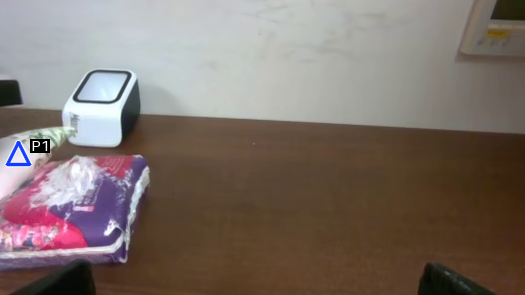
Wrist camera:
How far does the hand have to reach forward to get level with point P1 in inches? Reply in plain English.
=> 8.9 inches.
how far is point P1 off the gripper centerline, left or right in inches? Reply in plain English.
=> It's 9.3 inches left.
